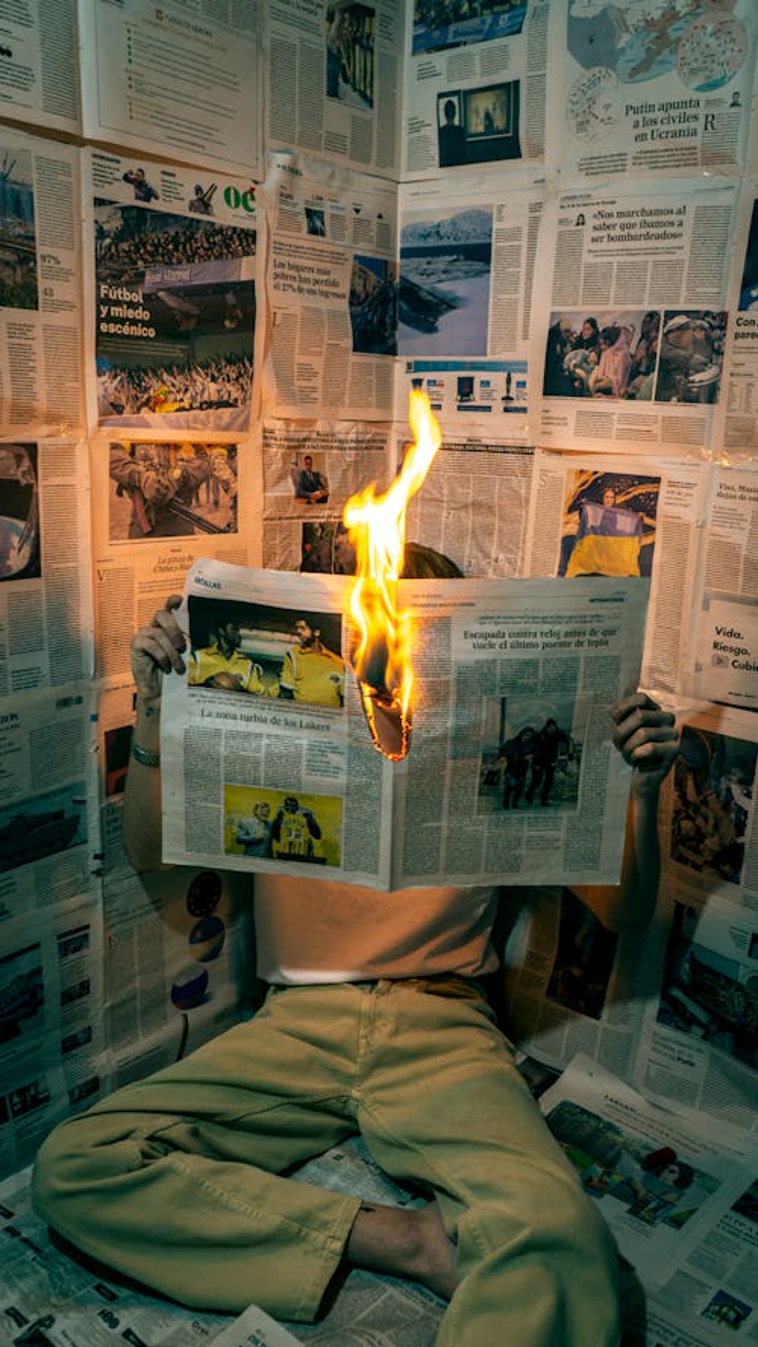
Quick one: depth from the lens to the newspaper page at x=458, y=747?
about 178.5 cm
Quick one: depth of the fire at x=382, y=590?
about 171.3 cm
